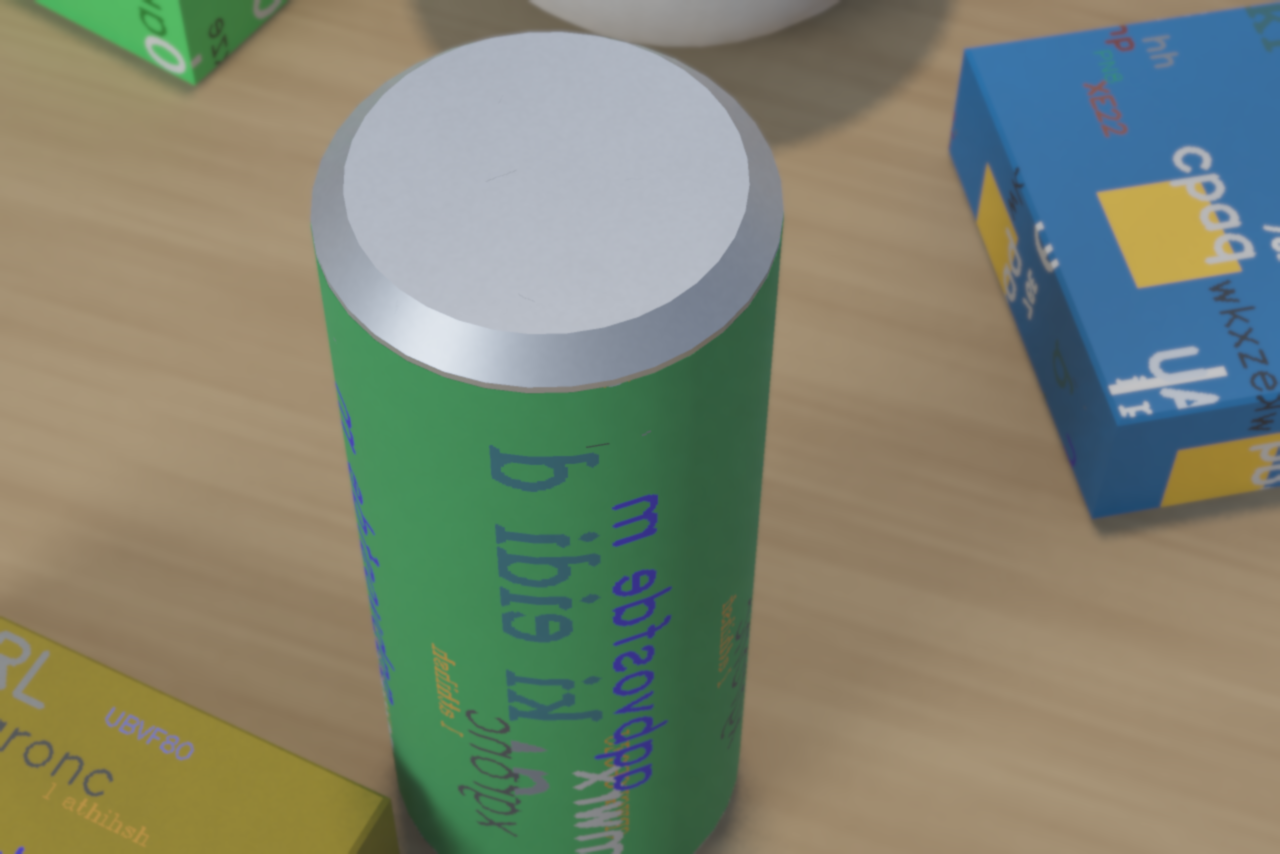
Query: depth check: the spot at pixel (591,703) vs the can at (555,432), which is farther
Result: the spot at pixel (591,703)
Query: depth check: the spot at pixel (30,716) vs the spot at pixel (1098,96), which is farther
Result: the spot at pixel (1098,96)
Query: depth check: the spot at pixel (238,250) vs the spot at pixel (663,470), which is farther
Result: the spot at pixel (238,250)
